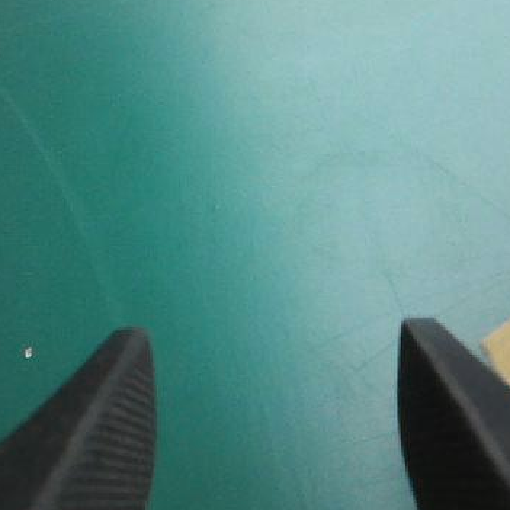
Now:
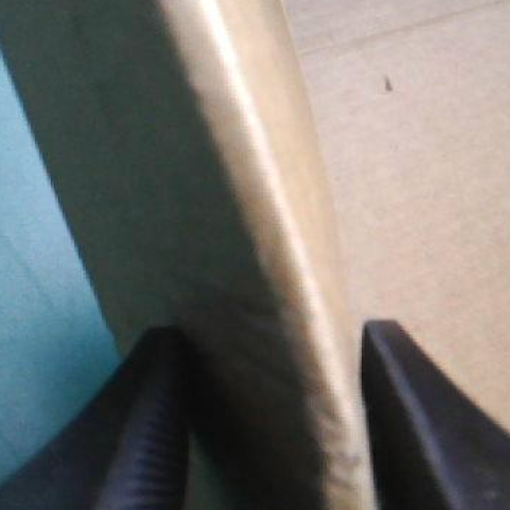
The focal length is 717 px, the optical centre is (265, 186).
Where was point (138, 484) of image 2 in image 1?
on the gripper
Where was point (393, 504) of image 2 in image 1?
on the gripper
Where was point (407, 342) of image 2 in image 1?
on the gripper
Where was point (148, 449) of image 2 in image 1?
on the gripper
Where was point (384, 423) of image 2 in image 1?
on the gripper
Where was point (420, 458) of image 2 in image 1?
on the gripper
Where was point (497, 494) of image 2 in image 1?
on the gripper
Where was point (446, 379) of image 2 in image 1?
on the gripper
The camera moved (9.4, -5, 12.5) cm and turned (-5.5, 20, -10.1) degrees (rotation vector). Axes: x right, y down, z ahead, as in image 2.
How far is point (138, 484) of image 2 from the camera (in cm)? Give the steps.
In image 1: it moves with the camera, so can't triangulate
Estimated depth: about 8.2 cm
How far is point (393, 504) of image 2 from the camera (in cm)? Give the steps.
In image 1: it moves with the camera, so can't triangulate
Estimated depth: about 9.7 cm
